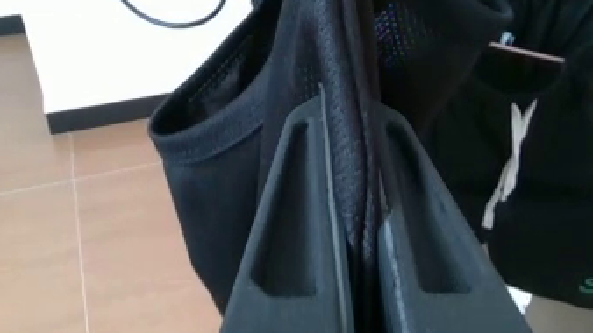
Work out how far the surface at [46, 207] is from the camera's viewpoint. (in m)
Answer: Roughly 1.656m.
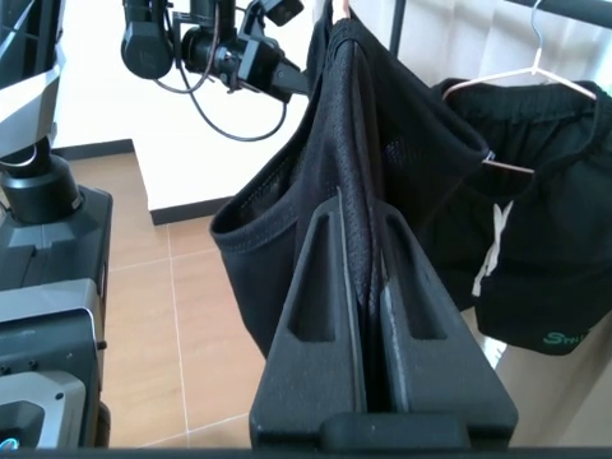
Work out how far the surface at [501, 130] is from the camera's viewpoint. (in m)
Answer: Roughly 0.563m.
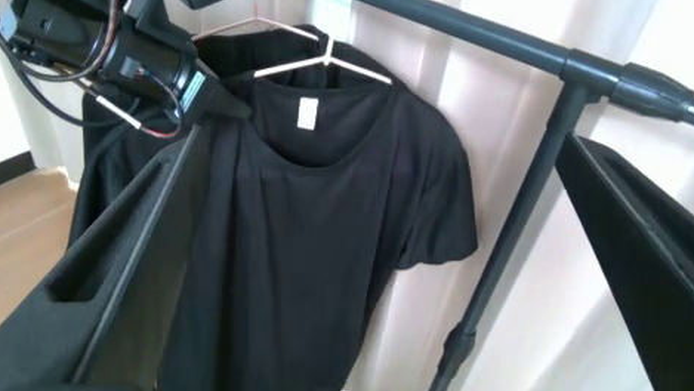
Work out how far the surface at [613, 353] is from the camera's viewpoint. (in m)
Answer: Roughly 0.731m.
